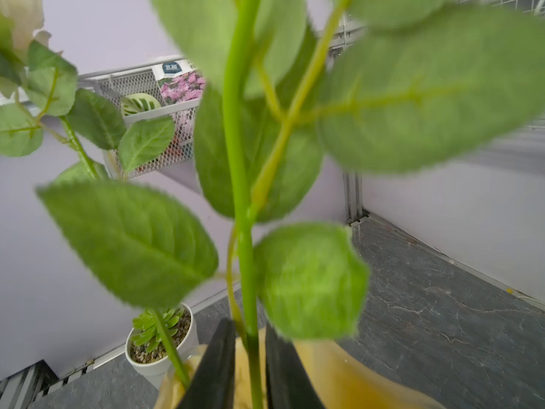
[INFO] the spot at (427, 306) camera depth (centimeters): 39.6
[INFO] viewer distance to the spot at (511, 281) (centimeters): 41.8
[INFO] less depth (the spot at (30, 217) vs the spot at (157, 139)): spot at (157, 139)
